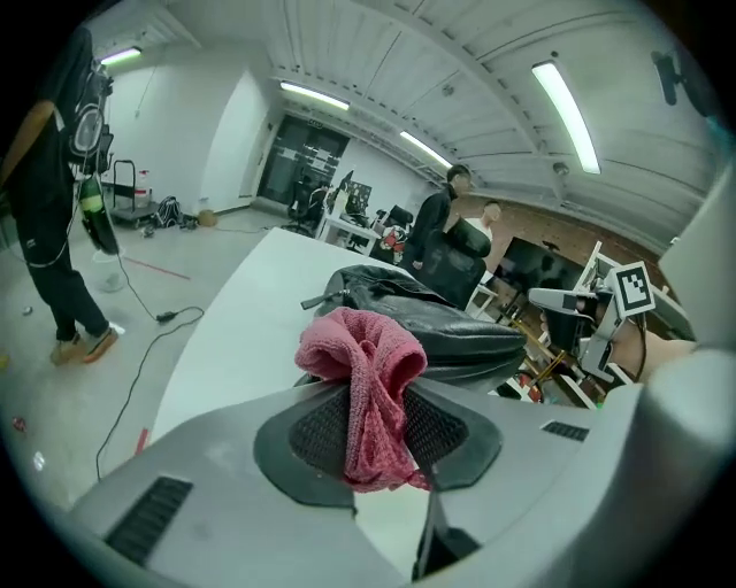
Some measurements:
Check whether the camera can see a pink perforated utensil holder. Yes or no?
No.
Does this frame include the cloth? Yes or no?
Yes.
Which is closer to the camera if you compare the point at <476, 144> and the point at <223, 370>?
The point at <223, 370>.
